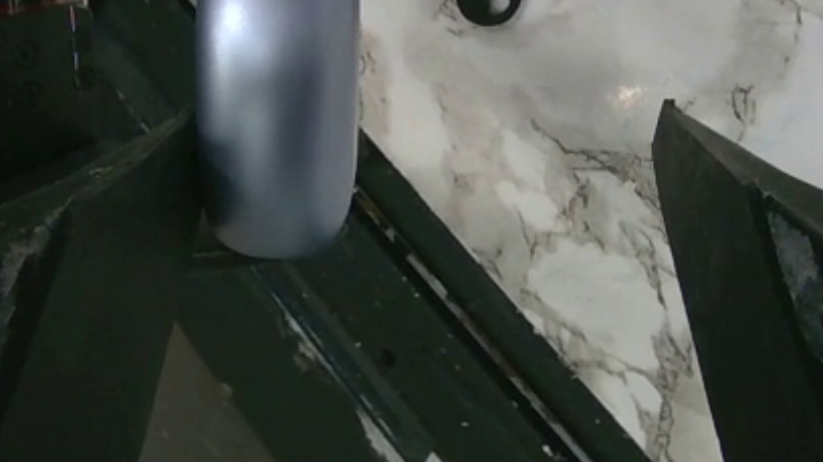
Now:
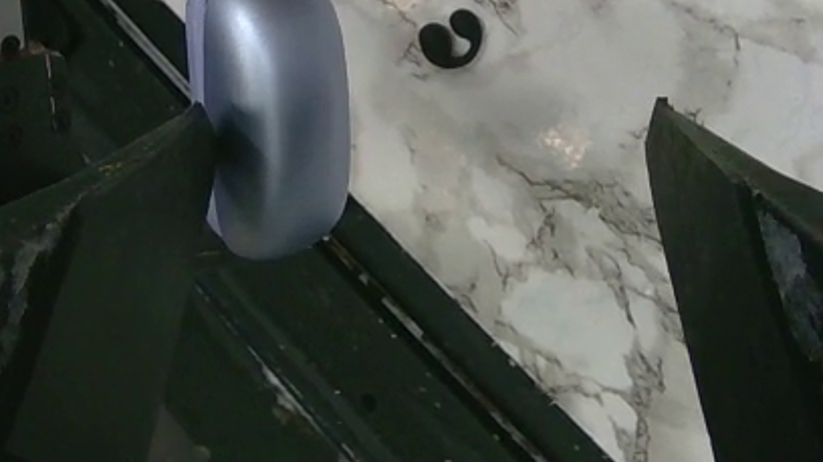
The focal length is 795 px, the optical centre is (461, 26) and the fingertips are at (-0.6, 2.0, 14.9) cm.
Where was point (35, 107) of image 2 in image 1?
[56, 62]
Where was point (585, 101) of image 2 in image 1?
[629, 69]
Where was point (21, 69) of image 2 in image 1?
[41, 21]
